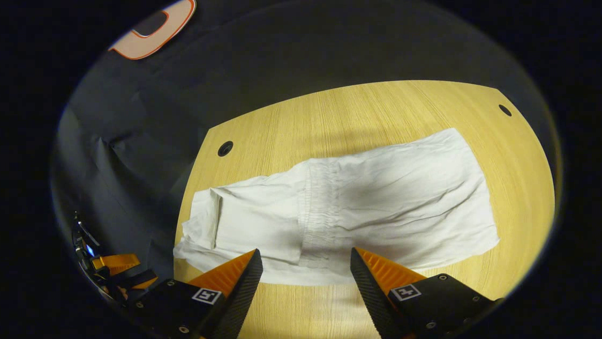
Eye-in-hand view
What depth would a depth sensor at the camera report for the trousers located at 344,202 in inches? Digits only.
8.9

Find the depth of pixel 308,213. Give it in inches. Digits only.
9.1

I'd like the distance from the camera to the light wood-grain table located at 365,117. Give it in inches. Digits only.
13.8

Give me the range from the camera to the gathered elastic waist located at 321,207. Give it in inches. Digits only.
8.9

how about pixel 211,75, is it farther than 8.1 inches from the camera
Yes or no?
yes

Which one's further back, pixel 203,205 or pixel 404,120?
pixel 203,205

